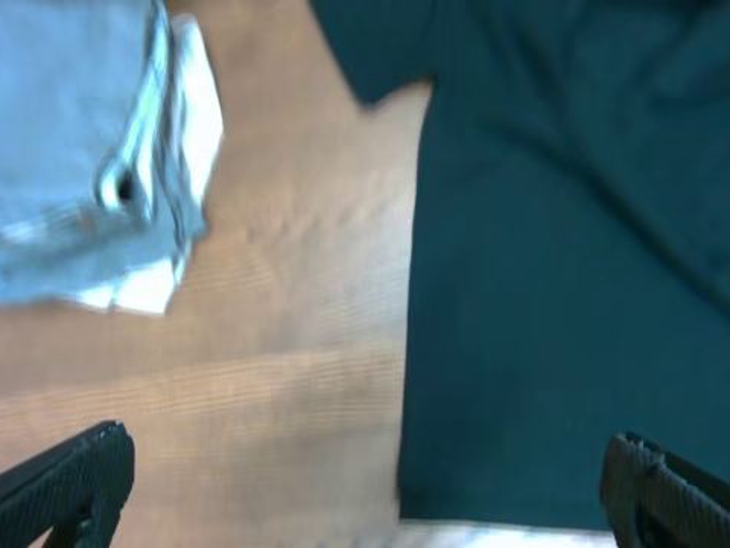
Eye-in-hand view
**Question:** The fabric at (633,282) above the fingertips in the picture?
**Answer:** yes

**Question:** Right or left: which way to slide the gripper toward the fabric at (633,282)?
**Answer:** right

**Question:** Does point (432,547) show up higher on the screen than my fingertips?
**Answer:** no

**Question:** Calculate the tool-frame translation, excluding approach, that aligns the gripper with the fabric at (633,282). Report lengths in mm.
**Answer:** 221 to the right; 115 down

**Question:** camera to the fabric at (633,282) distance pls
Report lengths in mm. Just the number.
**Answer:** 413

